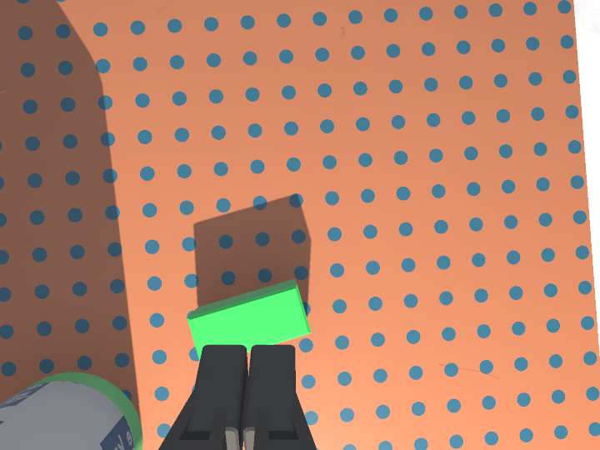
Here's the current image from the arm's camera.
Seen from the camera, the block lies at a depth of 224 millimeters.
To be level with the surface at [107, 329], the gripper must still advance 102 millimeters.
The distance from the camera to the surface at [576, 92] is 265 millimeters.
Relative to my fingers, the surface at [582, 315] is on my right.
